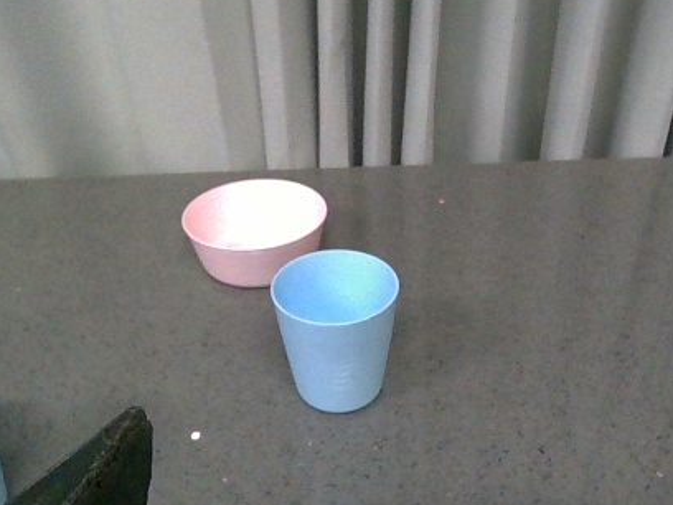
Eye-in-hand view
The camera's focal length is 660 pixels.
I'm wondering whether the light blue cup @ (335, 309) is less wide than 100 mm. Yes
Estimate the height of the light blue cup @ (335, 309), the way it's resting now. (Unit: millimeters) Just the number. 78
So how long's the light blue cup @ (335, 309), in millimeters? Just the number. 103
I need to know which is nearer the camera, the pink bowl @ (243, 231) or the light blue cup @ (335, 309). light blue cup
